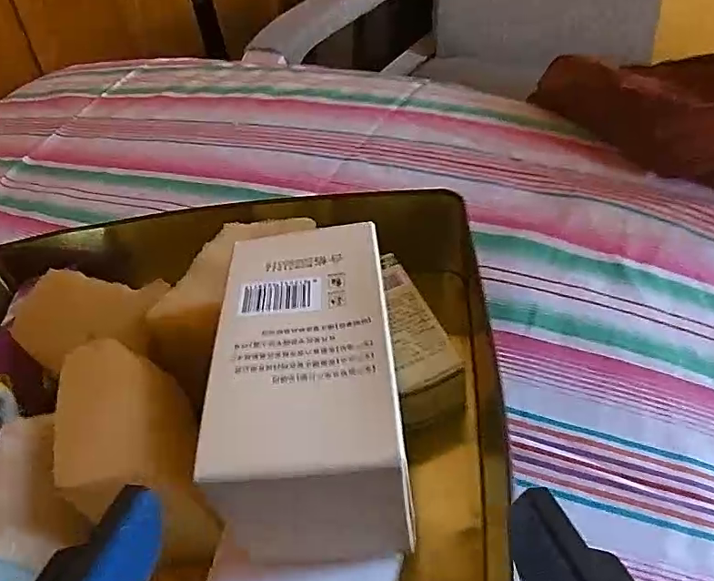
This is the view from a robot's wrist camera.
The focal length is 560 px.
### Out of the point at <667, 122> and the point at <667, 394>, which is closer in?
The point at <667, 394> is nearer the lens.

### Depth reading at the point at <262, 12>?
Roughly 118.1 cm.

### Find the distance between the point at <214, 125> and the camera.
Close to 43.2 cm.

